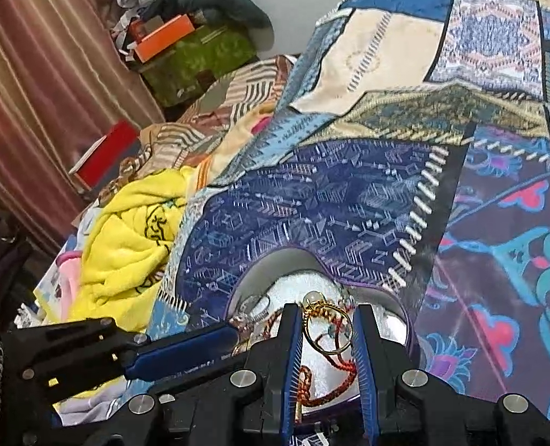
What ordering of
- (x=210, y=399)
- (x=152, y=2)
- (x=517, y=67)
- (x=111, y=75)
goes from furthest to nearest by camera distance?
(x=111, y=75)
(x=152, y=2)
(x=517, y=67)
(x=210, y=399)

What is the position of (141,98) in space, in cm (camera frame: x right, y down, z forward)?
(-74.8, -67.6, 162.6)

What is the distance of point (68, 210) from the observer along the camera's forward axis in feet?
4.811

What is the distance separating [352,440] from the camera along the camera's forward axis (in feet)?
0.444

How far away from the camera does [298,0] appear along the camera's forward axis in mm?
1296

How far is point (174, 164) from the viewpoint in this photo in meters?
0.771

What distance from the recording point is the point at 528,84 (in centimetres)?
31.7

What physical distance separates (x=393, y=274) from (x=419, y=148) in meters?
0.098

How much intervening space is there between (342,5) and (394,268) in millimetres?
573

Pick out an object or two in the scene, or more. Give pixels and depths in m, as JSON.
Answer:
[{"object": "pale stone", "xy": [313, 297], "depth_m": 0.173}]

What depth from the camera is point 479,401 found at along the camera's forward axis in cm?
6.2

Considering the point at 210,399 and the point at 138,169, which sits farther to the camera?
the point at 138,169

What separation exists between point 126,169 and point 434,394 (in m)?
0.946

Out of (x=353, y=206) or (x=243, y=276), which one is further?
(x=353, y=206)

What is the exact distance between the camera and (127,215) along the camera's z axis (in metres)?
0.476

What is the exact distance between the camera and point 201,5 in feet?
4.122

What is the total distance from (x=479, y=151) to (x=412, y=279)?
0.107 m

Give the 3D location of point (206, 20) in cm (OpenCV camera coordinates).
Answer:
(-34.9, -94.4, 132.0)
